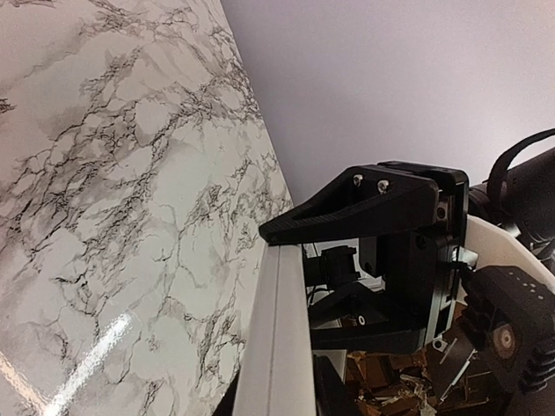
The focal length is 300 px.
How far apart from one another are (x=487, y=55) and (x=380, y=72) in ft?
0.919

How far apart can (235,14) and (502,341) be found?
76.8cm

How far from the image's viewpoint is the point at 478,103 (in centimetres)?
57.2

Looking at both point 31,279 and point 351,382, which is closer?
point 31,279

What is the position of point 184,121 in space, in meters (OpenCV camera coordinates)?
(-0.125, -0.115, 0.373)

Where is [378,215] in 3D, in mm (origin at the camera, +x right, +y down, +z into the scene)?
(44, 3, 123)

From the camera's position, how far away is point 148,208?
0.284 meters

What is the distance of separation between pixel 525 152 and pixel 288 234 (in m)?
0.791

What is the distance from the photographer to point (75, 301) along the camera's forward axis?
0.182 meters

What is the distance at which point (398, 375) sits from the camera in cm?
268.9

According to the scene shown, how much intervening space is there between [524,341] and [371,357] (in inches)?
122.00

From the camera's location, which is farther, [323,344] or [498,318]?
[323,344]

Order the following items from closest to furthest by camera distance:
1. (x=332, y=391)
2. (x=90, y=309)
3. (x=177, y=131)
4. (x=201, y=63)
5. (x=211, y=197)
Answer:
(x=332, y=391), (x=90, y=309), (x=177, y=131), (x=211, y=197), (x=201, y=63)

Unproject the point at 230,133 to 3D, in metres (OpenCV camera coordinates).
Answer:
(-0.081, -0.130, 0.503)

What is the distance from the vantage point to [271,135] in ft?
2.378

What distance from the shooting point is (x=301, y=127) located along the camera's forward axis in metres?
0.701

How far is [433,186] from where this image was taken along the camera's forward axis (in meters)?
0.119

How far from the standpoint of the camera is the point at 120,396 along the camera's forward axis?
188 millimetres

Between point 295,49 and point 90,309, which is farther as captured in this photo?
point 295,49

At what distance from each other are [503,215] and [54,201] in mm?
324

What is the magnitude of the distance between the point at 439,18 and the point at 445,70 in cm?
12.9

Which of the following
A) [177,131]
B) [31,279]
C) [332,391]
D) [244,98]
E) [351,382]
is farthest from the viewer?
[351,382]

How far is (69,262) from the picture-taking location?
186mm
